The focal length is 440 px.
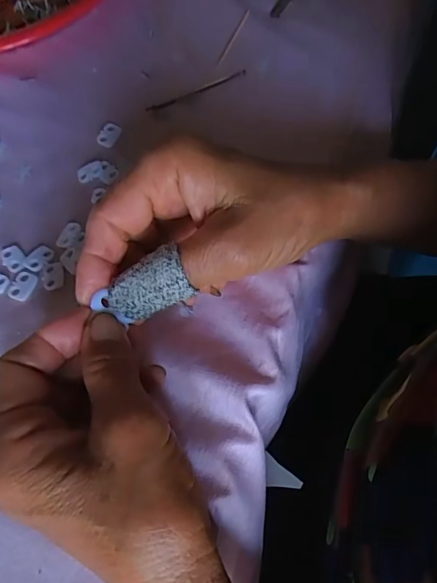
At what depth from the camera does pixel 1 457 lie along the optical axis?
161mm

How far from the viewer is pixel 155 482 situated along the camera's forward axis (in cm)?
15.4

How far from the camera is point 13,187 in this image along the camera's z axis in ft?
1.070

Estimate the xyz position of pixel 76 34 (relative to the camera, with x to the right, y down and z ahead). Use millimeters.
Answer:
(-107, -197, 395)

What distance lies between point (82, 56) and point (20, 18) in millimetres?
75

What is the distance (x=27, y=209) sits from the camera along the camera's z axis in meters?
0.312

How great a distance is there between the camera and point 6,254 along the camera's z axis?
296mm

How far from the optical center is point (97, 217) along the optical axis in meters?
0.207

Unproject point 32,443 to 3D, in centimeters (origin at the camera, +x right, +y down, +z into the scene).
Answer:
(-6.6, 5.8, 16.5)

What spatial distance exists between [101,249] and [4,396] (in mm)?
74

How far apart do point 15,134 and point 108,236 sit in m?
0.186

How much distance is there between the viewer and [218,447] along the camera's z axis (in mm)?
216

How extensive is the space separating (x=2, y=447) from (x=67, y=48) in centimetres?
33.4

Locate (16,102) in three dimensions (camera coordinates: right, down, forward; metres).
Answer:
(-0.143, -0.132, 0.362)

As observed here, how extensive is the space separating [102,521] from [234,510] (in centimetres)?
8.5

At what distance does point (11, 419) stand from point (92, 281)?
0.069 meters

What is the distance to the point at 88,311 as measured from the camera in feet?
0.694

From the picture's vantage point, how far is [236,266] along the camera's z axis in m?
0.199
